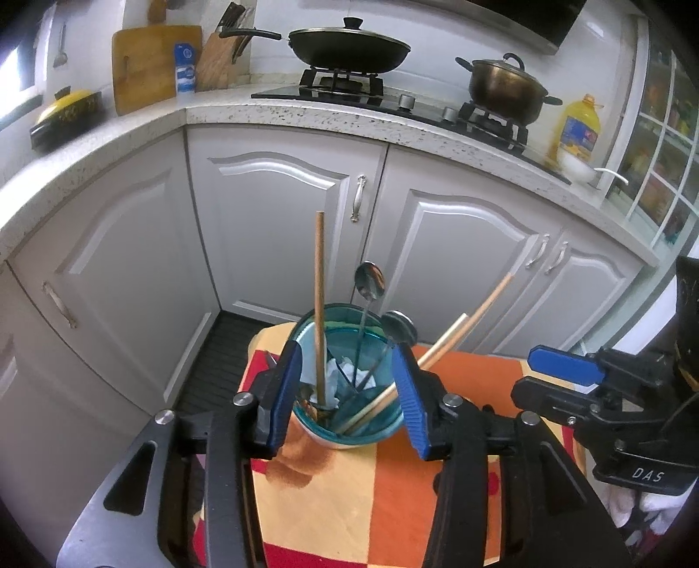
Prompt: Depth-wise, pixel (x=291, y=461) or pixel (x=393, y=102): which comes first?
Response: pixel (x=291, y=461)

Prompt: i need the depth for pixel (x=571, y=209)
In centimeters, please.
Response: 40.6 centimeters

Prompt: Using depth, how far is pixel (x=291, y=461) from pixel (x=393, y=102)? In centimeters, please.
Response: 73.3 centimeters

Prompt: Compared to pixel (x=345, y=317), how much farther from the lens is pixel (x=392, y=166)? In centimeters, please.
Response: 21.4 centimeters

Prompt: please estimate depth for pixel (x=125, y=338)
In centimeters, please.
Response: 42.5 centimeters

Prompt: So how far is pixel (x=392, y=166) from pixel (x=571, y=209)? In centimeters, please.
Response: 40.0 centimeters

